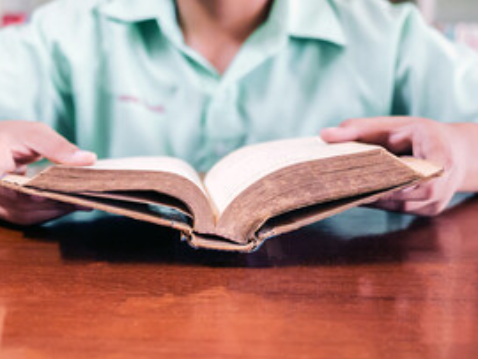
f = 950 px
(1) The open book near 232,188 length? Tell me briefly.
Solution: close to 29.0cm
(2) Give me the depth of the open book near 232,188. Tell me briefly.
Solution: 67.7cm, roughly.
